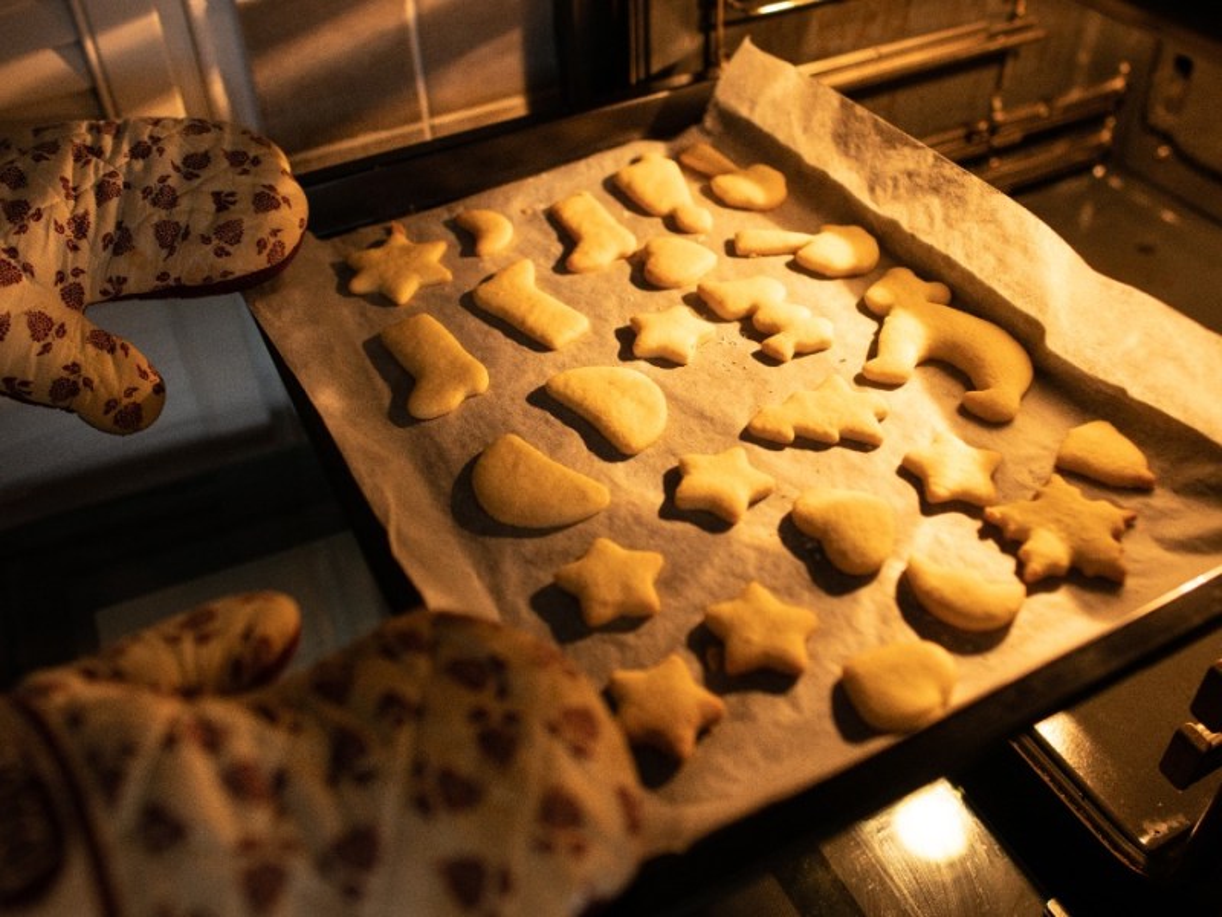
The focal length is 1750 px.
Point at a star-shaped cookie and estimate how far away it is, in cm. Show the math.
Pixel: (1063, 532)
Edges: (984, 514), (1123, 550)
Apparent size = sqrt((1123 - 984)^2 + (550 - 514)^2) = 144 px
Physical size ≈ 6.3 cm
Depth = focal length * physical size / apparent size = 1750 * 6.3 / 144 = 76.6 cm
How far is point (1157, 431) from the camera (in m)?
0.806
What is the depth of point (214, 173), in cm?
86.2
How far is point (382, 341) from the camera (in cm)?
87.5
